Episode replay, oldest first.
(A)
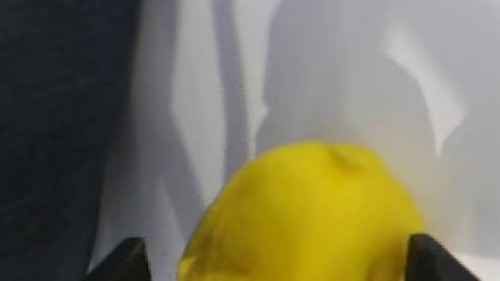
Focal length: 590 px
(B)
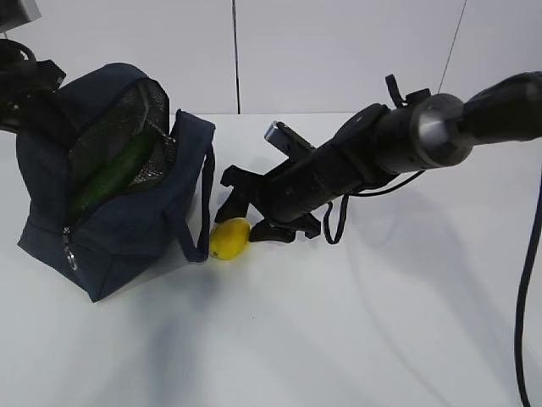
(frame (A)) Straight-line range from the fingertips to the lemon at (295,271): 0.2 inches.
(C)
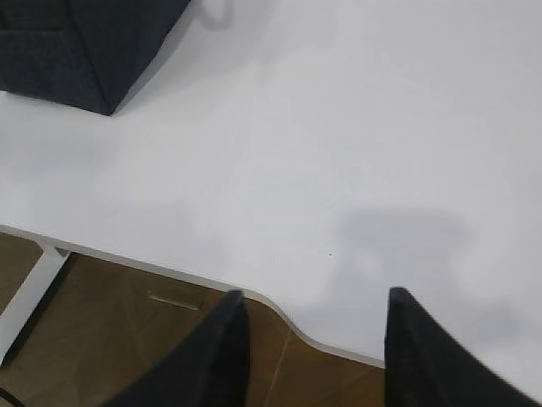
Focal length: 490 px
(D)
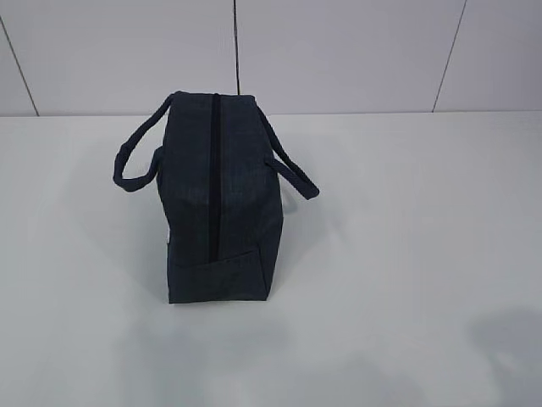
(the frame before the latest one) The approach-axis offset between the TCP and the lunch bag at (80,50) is 12.5 inches.
